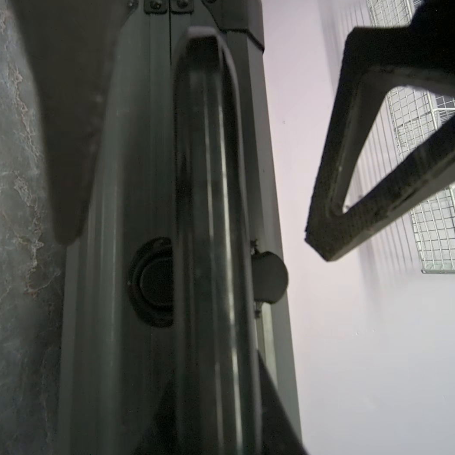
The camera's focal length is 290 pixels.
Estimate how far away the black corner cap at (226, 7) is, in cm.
15.0
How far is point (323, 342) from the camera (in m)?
0.577
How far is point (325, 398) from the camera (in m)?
0.560
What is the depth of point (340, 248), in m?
0.091
